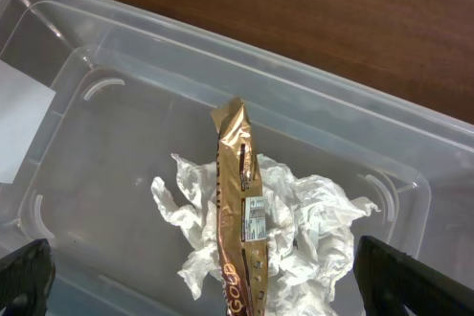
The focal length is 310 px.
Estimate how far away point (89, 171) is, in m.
0.268
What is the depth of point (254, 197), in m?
0.216
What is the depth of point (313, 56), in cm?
27.7
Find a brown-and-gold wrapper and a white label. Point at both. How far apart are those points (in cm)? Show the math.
Brown-and-gold wrapper: pixel (240, 207), depth: about 21.0 cm
White label: pixel (256, 233), depth: about 21.4 cm
Difference in the image plane: about 2.2 cm
Depth difference = 21.4 - 21.0 = 0.4 cm
Distance = sqrt(difference in the image plane^2 + depth difference^2) = sqrt(2.2^2 + 0.4^2) = 2.2 cm
